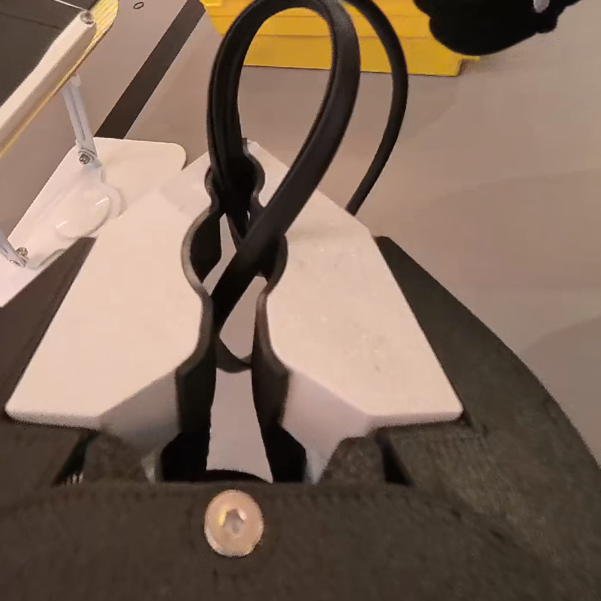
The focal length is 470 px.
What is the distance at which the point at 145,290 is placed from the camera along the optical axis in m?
0.082

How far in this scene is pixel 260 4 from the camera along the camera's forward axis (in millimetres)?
97

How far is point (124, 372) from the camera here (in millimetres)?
70

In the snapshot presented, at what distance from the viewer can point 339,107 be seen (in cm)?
8.3

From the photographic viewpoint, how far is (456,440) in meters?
0.069

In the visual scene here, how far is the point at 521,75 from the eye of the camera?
455 millimetres

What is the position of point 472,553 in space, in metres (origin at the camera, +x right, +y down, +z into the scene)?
(0.016, 0.024, 0.056)

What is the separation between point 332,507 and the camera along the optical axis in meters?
0.057

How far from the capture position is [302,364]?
7.4 centimetres

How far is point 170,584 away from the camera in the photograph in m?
0.051

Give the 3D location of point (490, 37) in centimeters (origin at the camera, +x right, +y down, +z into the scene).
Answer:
(7.3, -10.3, 17.5)

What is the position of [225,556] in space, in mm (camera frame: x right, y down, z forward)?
(-8, 24, 54)
